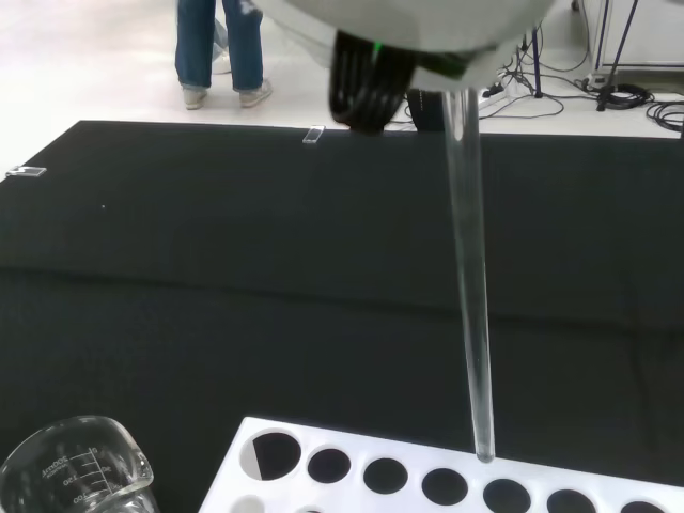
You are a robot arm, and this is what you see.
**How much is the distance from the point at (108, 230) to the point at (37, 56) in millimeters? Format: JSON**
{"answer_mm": 3225}

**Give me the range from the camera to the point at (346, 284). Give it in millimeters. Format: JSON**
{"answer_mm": 586}

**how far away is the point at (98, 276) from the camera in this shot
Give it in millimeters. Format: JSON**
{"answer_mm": 623}

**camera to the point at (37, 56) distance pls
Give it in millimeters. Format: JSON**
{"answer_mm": 3433}

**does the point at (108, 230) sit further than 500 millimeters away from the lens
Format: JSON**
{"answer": true}

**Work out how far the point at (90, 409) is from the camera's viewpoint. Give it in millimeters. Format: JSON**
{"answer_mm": 488}

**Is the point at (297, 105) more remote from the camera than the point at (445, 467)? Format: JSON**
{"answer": true}

